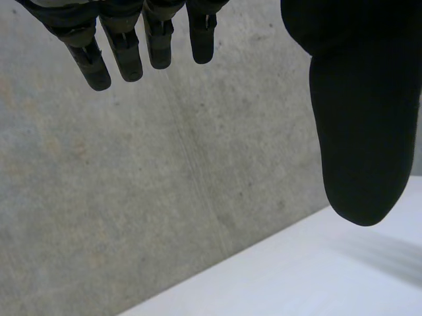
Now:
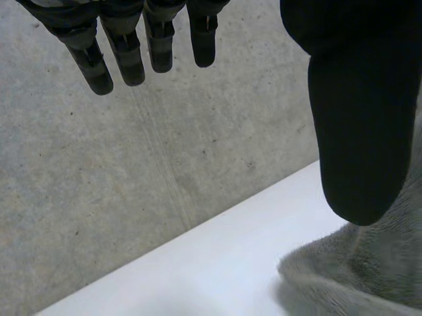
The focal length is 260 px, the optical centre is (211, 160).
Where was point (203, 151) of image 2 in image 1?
[240, 194]
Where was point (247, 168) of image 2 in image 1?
[277, 206]
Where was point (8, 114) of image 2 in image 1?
[98, 172]
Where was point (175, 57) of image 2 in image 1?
[219, 116]
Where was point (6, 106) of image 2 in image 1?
[97, 167]
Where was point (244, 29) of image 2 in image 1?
[279, 84]
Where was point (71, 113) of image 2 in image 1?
[140, 169]
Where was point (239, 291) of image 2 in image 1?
out of view
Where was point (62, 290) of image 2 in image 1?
[133, 301]
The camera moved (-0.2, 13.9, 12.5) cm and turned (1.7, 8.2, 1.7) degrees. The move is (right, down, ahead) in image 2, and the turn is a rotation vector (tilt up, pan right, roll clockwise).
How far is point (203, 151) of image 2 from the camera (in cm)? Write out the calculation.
In image 1: (240, 194)
Lens distortion: small
Without the rotation = (240, 194) rotated by (-1.7, -8.2, -1.7) degrees = (204, 201)
Parallax in y = 201 - 151 = 50 px
Pixels from centre = 201 - 160 = 41 px
Depth = (focal length * move down - pixels from centre * move ahead) / parallax = (260 * 13.9 - 41 * 12.5) / 50 = (3614 - 512.5) / 50 = 3101.5 / 50 = 62.0 cm
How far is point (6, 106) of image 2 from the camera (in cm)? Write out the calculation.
In image 1: (97, 167)
Lens distortion: small
Without the rotation = (97, 167) rotated by (-1.7, -8.2, -1.7) degrees = (50, 180)
Parallax in y = 180 - 106 = 74 px
Pixels from centre = 180 - 160 = 20 px
Depth = (focal length * move down - pixels from centre * move ahead) / parallax = (260 * 13.9 - 20 * 12.5) / 74 = (3614 - 250) / 74 = 3364 / 74 = 45.5 cm
